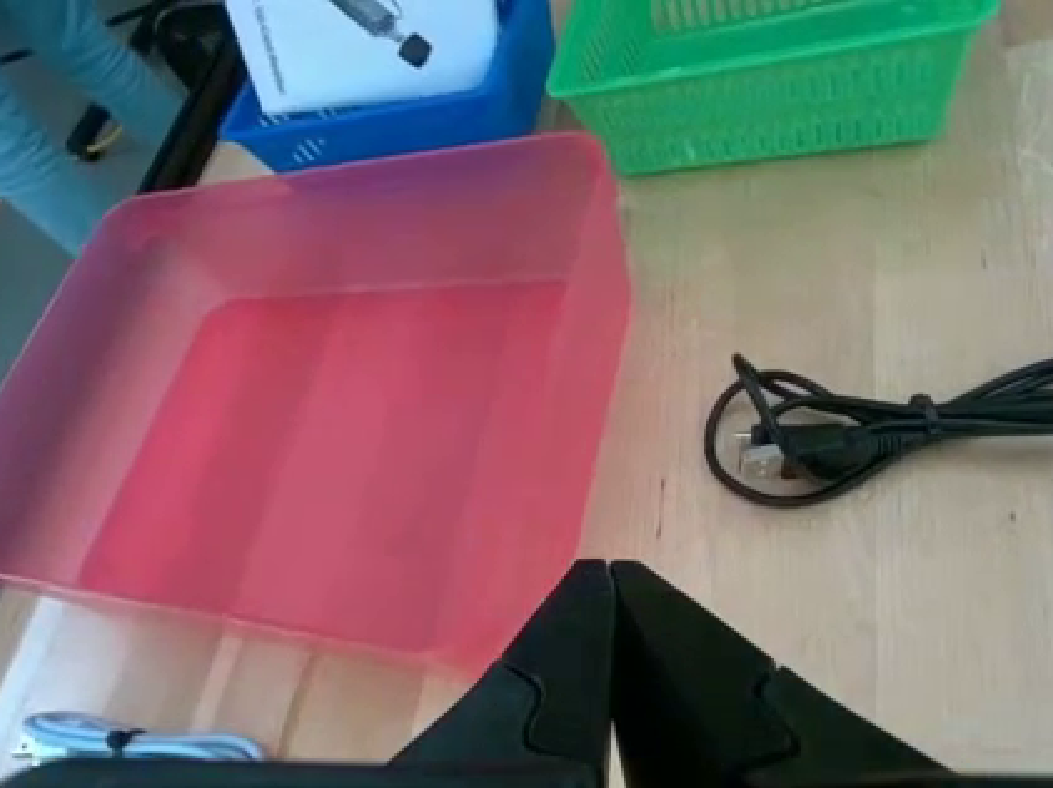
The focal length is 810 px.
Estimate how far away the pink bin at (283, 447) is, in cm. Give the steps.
Actual span ≈ 18.9 cm
Edge pixels: (236, 620), (319, 171)
Span in the image = √((319 − 236)² + (620 − 171)²) = 457 px
Distance = focal length × actual span / span in the image = 810 × 18.9 / 457 = 33.5 cm
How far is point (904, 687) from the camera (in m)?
0.220
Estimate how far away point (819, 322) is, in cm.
28.5
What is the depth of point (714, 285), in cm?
31.0
